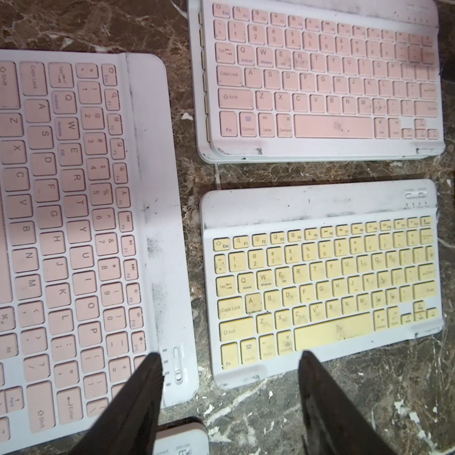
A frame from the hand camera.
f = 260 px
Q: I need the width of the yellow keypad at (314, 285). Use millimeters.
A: Looks like 104 mm.
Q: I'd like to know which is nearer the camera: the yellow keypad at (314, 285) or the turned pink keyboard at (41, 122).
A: It's the turned pink keyboard.
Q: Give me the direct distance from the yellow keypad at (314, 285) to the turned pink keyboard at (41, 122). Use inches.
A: My estimate is 9.6 in.
